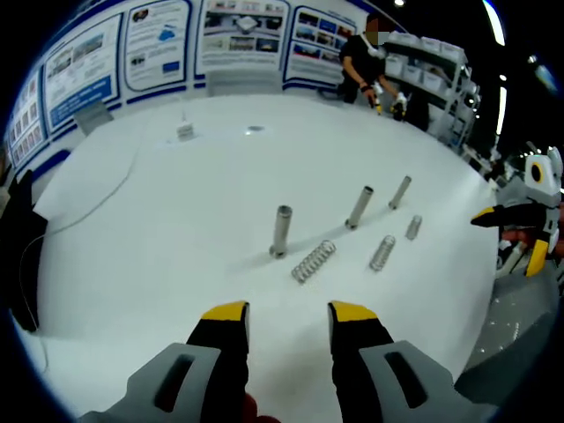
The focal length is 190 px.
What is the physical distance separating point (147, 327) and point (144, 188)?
0.206m

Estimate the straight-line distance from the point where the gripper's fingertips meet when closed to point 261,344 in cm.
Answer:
4.7

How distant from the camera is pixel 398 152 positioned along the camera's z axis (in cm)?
49.7

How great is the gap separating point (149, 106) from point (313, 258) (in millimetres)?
2196

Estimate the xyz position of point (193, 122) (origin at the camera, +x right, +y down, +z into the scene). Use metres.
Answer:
(-0.258, -0.261, 0.434)

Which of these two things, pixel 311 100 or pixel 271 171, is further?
pixel 311 100

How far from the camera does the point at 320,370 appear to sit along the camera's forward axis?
0.352ft

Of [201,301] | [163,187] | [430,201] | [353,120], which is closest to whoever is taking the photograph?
[201,301]

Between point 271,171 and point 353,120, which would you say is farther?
point 353,120

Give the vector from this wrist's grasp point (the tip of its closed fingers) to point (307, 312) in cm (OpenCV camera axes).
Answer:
(1.6, 2.4, 2.9)

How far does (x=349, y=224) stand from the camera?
8.65 inches

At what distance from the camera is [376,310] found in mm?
148

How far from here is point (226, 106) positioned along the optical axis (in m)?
0.597

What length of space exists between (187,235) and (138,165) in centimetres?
22.4

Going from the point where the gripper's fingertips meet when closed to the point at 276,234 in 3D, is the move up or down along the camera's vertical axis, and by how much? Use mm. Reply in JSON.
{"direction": "up", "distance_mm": 42}

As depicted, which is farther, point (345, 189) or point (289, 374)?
point (345, 189)

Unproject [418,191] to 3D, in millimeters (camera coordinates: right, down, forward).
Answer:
(287, -52, 328)

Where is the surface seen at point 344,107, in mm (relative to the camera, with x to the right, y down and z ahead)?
(344, -635, 921)

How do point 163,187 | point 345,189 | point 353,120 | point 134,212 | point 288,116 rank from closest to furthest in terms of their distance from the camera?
point 134,212
point 163,187
point 345,189
point 288,116
point 353,120

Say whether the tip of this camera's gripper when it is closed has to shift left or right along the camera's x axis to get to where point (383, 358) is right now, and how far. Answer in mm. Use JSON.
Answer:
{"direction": "right", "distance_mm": 34}

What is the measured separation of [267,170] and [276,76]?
0.905m

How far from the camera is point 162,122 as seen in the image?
17.59 inches

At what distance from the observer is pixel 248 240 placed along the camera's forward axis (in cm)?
19.0

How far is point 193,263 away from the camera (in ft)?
0.528

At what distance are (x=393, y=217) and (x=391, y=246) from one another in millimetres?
70

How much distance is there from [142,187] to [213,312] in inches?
9.77

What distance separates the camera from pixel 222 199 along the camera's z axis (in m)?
0.229
